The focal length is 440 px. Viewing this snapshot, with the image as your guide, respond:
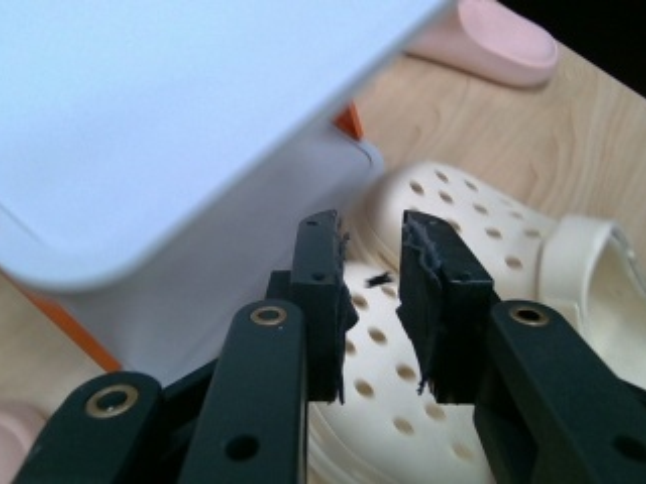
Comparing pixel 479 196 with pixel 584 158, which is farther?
pixel 584 158

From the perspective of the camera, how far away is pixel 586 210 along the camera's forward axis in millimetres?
380

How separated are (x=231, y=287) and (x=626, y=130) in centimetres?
43.2

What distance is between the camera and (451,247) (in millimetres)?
88

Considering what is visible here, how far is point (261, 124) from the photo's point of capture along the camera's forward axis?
0.440ft

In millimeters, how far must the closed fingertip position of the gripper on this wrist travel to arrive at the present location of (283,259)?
184

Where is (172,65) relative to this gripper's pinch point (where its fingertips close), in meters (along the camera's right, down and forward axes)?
(-0.058, -0.064, 0.026)

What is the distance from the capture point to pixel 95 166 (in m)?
0.12

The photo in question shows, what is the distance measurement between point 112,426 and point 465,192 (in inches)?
10.16

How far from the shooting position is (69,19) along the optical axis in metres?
0.14

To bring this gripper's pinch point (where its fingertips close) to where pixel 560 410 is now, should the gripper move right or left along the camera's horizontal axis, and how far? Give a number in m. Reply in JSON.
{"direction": "right", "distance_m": 0.019}

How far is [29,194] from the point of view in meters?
0.11

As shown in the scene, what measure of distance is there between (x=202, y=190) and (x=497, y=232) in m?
0.19

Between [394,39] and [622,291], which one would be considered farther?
[622,291]

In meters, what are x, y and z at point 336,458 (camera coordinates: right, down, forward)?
(0.007, 0.109, 0.219)

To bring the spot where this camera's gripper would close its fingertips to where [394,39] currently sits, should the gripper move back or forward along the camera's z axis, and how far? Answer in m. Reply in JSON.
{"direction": "forward", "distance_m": 0.046}

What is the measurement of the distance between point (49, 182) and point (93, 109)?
0.087 feet

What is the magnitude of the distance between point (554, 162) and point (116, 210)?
39.8 centimetres

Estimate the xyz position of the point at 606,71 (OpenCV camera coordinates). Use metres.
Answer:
(0.335, -0.201, 0.510)

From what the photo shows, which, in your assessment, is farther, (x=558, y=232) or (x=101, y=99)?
(x=558, y=232)

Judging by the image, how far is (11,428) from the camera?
0.741 feet

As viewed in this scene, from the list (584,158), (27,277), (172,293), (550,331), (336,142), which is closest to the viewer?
(550,331)

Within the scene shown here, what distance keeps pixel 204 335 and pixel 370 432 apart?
0.368 ft

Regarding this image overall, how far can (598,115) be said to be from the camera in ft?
1.47

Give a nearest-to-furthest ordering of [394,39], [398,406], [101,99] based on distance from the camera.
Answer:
[101,99] → [394,39] → [398,406]

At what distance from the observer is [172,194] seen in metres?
0.12

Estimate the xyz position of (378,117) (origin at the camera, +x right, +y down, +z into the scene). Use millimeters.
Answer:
(49, -109, 383)
